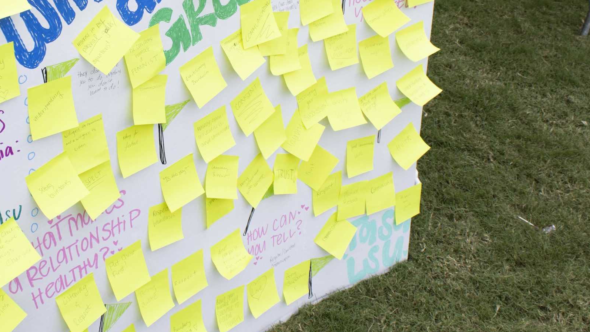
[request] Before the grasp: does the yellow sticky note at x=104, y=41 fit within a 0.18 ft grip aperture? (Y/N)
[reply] N
